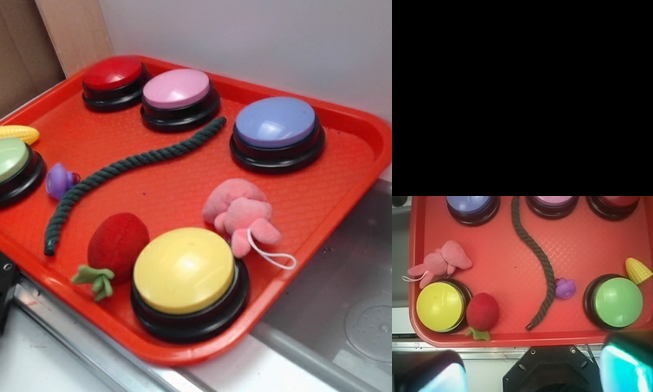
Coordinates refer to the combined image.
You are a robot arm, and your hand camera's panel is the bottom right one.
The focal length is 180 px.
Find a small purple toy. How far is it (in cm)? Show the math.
Location: (564, 289)
Edges: (555, 288), (576, 288)
Size in the image = 576 - 555 = 21 px
Real size: about 3.0 cm
Distance = focal length * real size / size in the image = 180 * 3.0 / 21 = 25.7 cm
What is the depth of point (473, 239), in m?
0.280
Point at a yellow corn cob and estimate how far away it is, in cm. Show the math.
Location: (637, 269)
Edges: (625, 260), (645, 280)
Size in the image = sqrt((645 - 625)^2 + (280 - 260)^2) = 28 px
Real size: about 4.1 cm
Distance = focal length * real size / size in the image = 180 * 4.1 / 28 = 26.4 cm
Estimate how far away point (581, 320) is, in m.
0.272
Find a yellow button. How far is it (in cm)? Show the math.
Location: (440, 306)
Edges: (423, 289), (458, 324)
Size in the image = sqrt((458 - 423)^2 + (324 - 289)^2) = 49 px
Real size: about 7.0 cm
Distance = focal length * real size / size in the image = 180 * 7.0 / 49 = 25.7 cm
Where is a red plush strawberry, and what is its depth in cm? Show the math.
Location: (483, 312)
Edges: (466, 312), (497, 320)
Size in the image = sqrt((497 - 466)^2 + (320 - 312)^2) = 32 px
Real size: about 4.4 cm
Distance = focal length * real size / size in the image = 180 * 4.4 / 32 = 24.8 cm
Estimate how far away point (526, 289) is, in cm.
27.6
